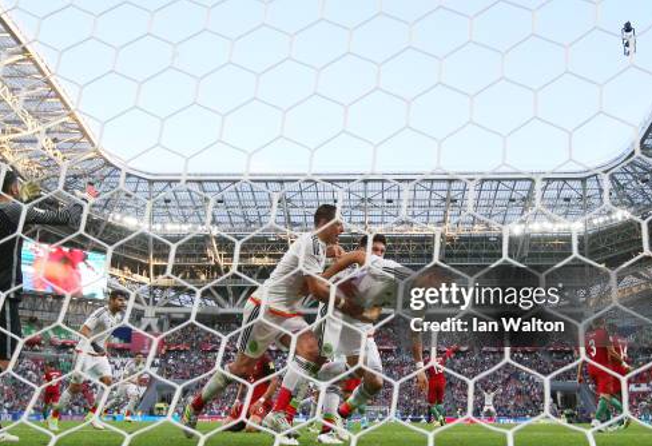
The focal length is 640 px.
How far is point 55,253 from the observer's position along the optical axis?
24.2m

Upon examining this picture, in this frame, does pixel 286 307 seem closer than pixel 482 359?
Yes

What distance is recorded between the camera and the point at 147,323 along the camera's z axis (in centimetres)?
2309

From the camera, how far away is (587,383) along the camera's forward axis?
19999mm

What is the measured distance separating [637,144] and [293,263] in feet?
5.93

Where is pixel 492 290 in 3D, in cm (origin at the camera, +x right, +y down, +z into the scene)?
(102, 42, 394)

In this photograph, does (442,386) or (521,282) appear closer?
(521,282)

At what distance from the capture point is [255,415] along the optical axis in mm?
4597

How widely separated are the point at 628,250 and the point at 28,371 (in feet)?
73.8

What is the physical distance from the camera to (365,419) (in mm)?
11917

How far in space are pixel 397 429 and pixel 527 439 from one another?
1950mm

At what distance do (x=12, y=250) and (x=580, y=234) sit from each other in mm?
3435

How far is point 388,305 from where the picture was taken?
139 inches

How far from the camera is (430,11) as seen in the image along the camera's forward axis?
2.78 metres

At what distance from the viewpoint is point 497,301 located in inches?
153

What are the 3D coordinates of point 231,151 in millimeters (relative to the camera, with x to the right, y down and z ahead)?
(-385, -292, 2599)

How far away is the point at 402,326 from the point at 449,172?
16.3 ft

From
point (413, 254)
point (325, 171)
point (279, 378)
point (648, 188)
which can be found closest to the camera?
point (325, 171)

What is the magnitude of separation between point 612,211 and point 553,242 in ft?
10.8

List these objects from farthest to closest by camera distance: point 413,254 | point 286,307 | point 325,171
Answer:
1. point 413,254
2. point 286,307
3. point 325,171

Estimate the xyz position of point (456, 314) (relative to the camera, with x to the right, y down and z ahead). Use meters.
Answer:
(0.71, 0.50, 3.49)

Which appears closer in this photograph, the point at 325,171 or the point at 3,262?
the point at 325,171

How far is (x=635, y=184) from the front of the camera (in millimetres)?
4076
